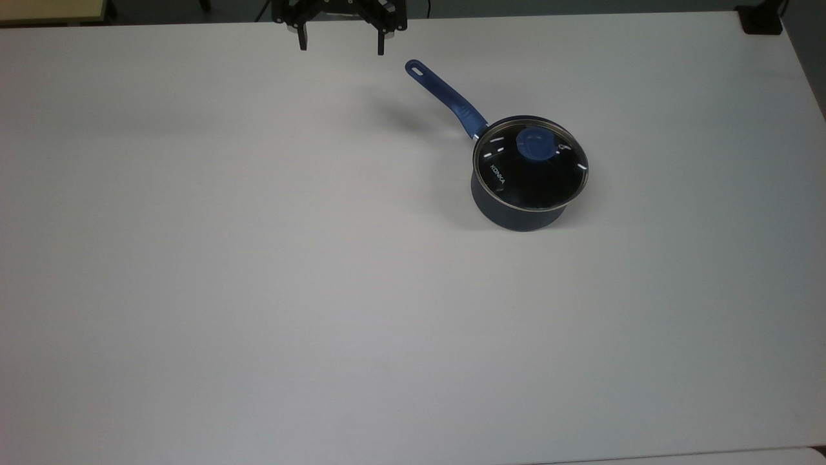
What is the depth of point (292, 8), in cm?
65.3
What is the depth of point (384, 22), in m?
0.654
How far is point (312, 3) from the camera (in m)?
0.621
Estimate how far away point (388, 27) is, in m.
0.663
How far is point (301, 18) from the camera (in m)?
0.646
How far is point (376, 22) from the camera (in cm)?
65.0
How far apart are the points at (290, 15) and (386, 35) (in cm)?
11.2
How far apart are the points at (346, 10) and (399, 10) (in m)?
0.058
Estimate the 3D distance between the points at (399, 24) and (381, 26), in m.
0.022
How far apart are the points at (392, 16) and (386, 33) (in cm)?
2.3
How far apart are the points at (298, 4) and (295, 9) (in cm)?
0.6
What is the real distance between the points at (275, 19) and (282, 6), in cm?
2.3
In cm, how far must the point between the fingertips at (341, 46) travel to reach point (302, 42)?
4.8
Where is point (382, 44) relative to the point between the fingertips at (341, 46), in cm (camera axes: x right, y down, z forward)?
5.1, 0.2, -1.2
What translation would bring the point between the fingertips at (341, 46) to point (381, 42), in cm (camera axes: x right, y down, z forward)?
4.9, 0.3, -2.2
